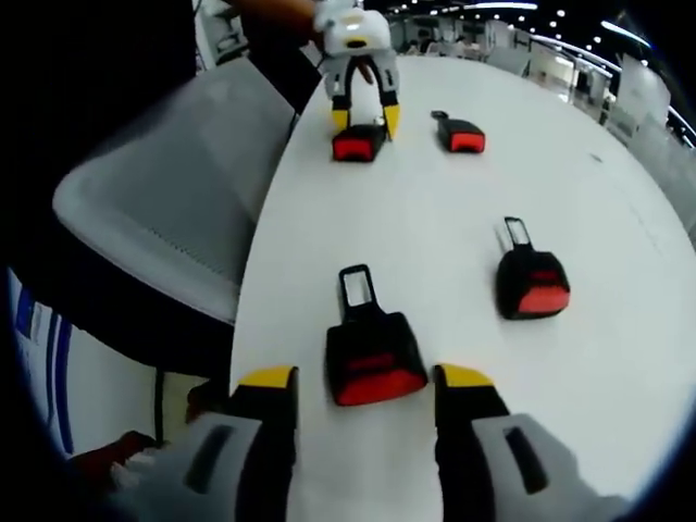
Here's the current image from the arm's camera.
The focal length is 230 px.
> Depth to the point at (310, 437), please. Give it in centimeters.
~10.9 centimeters
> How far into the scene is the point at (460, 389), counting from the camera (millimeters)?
~78 millimeters
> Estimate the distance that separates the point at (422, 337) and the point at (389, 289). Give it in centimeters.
~4.0 centimeters
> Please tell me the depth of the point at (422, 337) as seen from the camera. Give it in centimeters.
~13.6 centimeters
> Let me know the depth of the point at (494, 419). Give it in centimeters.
~5.3 centimeters
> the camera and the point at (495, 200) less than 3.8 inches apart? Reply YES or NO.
NO
